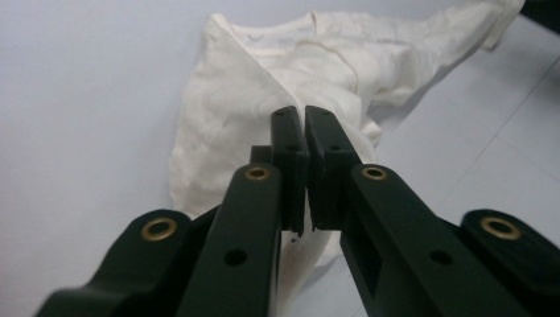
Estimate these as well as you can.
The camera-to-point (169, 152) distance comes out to 204 mm.
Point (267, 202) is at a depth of 69 mm.
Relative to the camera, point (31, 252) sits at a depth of 158 mm.
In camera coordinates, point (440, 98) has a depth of 282 mm.
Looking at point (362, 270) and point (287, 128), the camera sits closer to point (362, 270).
